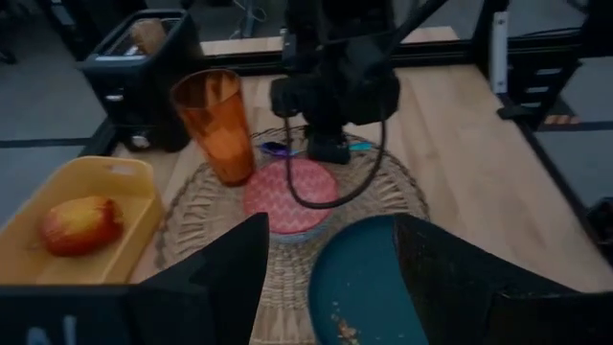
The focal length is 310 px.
Q1. Without moving the pink bowl at column 292, row 218, would the gripper need to be moved left to get in line with it? Answer yes or no.
A1. yes

Q2. if the gripper shifts left, is it moving toward the translucent orange cup? Answer yes or no.
A2. yes

Q3. Is the pink bowl at column 292, row 218 down or up from the translucent orange cup, going by the image?
A3. down

Q4. To put the translucent orange cup at the placemat at column 205, row 214, which way in the frame must it move? Answer with up or down.
A4. down

Q5. From the camera's view, is my hand to the right of the placemat at column 205, row 214? Answer yes or no.
A5. yes

